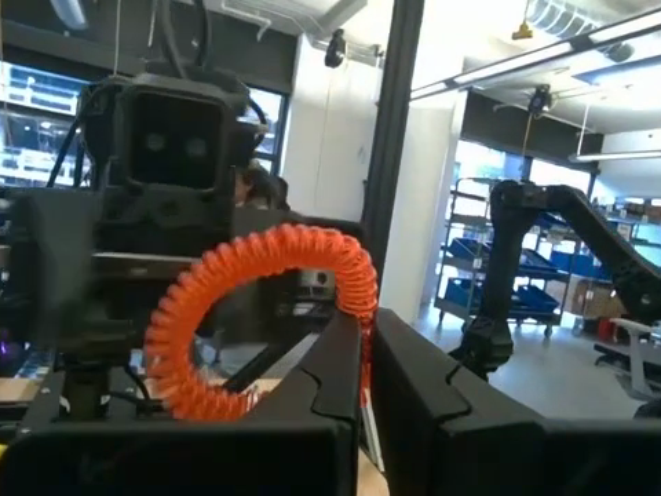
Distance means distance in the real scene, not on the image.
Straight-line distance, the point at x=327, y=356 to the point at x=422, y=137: four hundred forty centimetres.
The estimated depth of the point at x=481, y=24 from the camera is three hundred forty centimetres.
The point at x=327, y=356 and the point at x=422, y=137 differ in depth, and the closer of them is the point at x=327, y=356.
